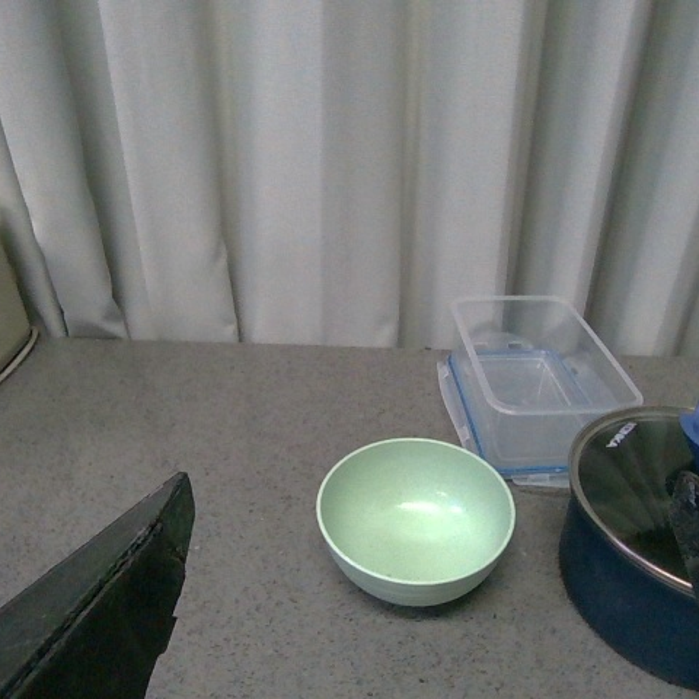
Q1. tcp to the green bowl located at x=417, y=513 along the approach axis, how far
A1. 25.4 cm

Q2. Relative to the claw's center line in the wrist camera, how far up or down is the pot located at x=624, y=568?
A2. down: 20.2 cm

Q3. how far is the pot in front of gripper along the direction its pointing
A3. 15.1 cm

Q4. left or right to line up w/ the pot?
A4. right

